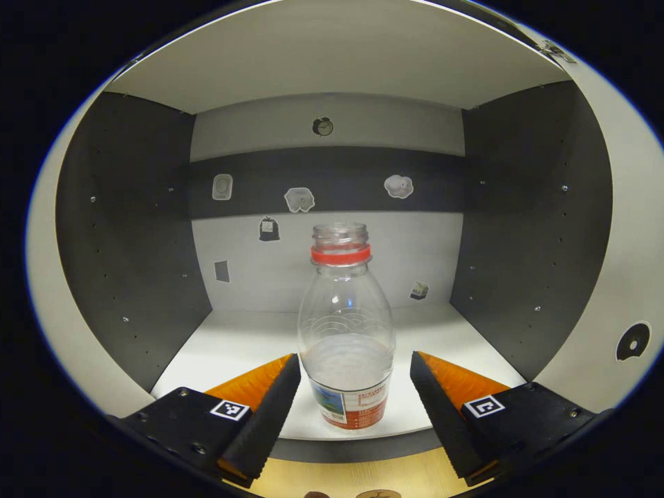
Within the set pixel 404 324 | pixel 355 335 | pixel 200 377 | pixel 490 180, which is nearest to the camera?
pixel 355 335

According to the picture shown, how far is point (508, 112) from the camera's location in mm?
173

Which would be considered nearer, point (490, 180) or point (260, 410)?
point (260, 410)

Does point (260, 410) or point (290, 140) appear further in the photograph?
point (290, 140)

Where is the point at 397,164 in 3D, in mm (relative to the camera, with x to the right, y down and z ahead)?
(106, -162, 333)

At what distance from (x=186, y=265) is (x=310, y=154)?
0.303 meters

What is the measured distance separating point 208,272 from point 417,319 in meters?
0.409

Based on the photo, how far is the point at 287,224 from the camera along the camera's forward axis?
36.3 cm

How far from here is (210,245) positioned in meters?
0.368

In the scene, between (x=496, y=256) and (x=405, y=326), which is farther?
(x=405, y=326)

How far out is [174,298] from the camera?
28.4cm

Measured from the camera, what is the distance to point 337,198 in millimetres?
352

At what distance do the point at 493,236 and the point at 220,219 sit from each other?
45.1cm

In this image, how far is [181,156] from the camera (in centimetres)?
29.1

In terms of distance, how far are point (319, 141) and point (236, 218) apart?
202mm

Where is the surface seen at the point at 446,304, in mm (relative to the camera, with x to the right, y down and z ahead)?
(237, 133, 405)

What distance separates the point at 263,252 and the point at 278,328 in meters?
0.154

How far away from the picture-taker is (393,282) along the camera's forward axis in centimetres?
39.5

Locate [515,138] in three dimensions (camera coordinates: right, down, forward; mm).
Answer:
(239, -173, 181)

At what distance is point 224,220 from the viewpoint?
1.169 ft

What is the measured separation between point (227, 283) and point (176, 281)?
0.110m

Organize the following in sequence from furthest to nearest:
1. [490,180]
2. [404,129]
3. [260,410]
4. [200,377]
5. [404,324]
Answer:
1. [404,324]
2. [404,129]
3. [490,180]
4. [200,377]
5. [260,410]

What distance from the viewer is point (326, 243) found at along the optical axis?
0.107 m
